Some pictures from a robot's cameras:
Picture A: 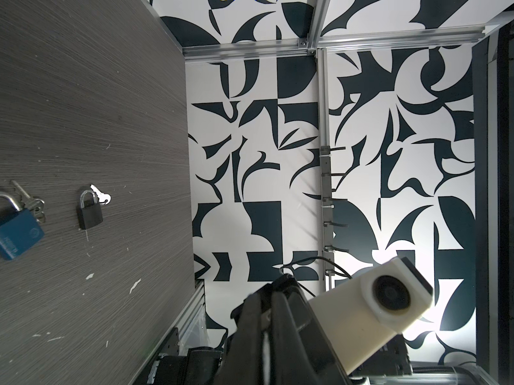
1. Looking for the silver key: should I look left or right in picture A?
Left.
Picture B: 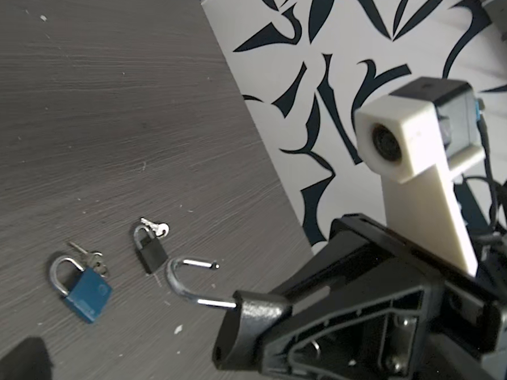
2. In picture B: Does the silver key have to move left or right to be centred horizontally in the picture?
Right.
